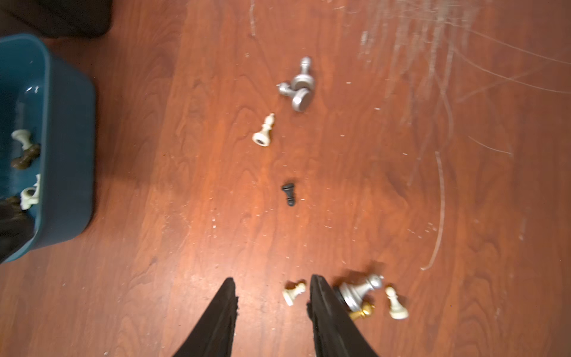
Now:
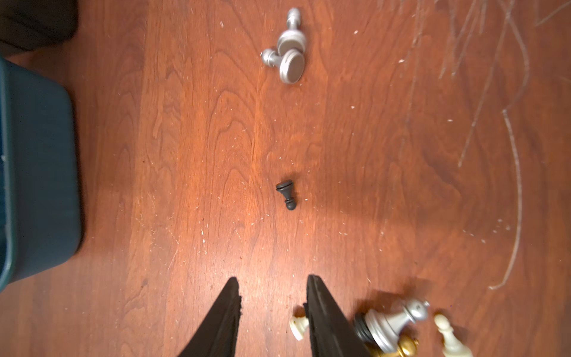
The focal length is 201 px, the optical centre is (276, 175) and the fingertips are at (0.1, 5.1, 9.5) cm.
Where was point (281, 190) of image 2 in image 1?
[285, 190]
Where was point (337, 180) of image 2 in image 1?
[327, 187]
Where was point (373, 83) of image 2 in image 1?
[357, 120]
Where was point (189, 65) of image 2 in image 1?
[215, 81]
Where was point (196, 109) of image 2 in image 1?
[218, 118]
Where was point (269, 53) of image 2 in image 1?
[285, 86]
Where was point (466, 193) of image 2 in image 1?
[411, 204]
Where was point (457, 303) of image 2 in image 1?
[401, 279]
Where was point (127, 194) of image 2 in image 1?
[144, 181]
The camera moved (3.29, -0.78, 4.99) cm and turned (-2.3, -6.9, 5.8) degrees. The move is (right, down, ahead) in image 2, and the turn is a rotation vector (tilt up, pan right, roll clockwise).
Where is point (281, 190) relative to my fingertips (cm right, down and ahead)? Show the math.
Same point in image 1: (285, 190)
Lens distortion: small
With the camera's turn undone = (285, 190) rotated by (2.3, 6.9, -5.8) degrees = (311, 180)
Shift in x = 311 - 281 = 30 px
Pixels from centre = 311 - 276 = 35 px
Depth = (focal length * move right - pixels from centre * move ahead) / shift = (201 * 3.29 - 35 * 4.99) / 30 = (661.29 - 174.65) / 30 = 486.64 / 30 = 16.2 cm
Right of the camera = (x - centre x) * depth / focal length = (281 - 276) * 16.2 / 201 = 0.4 cm
Down from the camera = (y - centre y) * depth / focal length = (190 - 175) * 16.2 / 201 = 1.2 cm
From the fingertips = (right, down, depth) - fingertips = (0.4, 1.2, 16.2) - (0.1, 5.1, 9.5) = (0.3, -3.9, 6.7) cm
If I closed now, would that point be between the fingertips? no
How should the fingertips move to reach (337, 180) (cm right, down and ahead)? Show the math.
Same point in image 1: (327, 187)
Lens distortion: small
With the camera's turn undone = (327, 187) rotated by (2.3, 6.9, -5.8) degrees = (354, 173)
Shift in x = 354 - 337 = 17 px
Pixels from centre = 354 - 276 = 78 px
Depth = (focal length * move right - pixels from centre * move ahead) / shift = (201 * 3.29 - 78 * 4.99) / 17 = (661.29 - 389.22) / 17 = 272.07 / 17 = 16.0 cm
Right of the camera = (x - centre x) * depth / focal length = (337 - 276) * 16.0 / 201 = 4.9 cm
Down from the camera = (y - centre y) * depth / focal length = (180 - 175) * 16.0 / 201 = 0.4 cm
From the fingertips = (right, down, depth) - fingertips = (4.9, 0.4, 16.0) - (0.1, 5.1, 9.5) = (4.8, -4.7, 6.5) cm
If I closed now, would that point be between the fingertips? no
